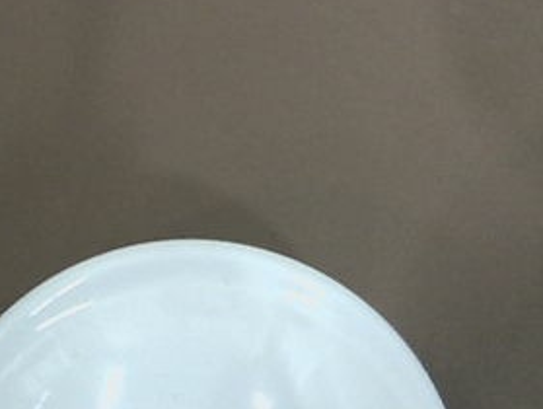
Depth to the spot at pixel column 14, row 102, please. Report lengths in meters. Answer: In camera coordinates, the spot at pixel column 14, row 102 has a depth of 0.20 meters.
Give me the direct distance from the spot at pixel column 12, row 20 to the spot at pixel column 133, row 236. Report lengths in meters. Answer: The segment joining the spot at pixel column 12, row 20 and the spot at pixel column 133, row 236 has a length of 0.06 meters.
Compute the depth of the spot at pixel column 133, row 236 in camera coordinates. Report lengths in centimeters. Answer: Relative to the camera, the spot at pixel column 133, row 236 sits at a depth of 20 centimeters.
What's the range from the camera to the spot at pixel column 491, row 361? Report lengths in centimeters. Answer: The camera sees the spot at pixel column 491, row 361 at a depth of 22 centimeters.
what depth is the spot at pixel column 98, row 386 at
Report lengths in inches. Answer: The depth of the spot at pixel column 98, row 386 is 7 inches.
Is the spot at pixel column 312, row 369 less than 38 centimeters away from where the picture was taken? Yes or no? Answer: Yes
